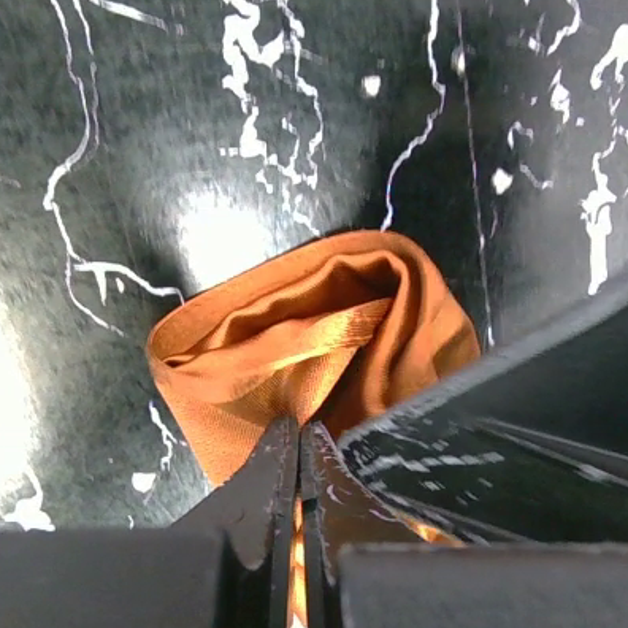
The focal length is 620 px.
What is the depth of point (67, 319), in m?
0.158
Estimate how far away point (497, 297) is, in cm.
19.3
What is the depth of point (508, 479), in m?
0.116
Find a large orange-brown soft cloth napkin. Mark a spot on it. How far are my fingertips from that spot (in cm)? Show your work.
Where the fingertips would meet: pixel (303, 436), depth ~ 14.9 cm
Large orange-brown soft cloth napkin: pixel (346, 325), depth ~ 16.1 cm
Forward = object depth - fingertip depth = 16.1 - 14.9 = 1.2 cm
Right of the fingertips ~ 1.1 cm
Down from the fingertips ~ -2.7 cm
Total distance = sqrt(forward**2 + right**2 + down**2) = sqrt(1.2**2 + 1.1**2 + (-2.7)**2) = 3.2 cm
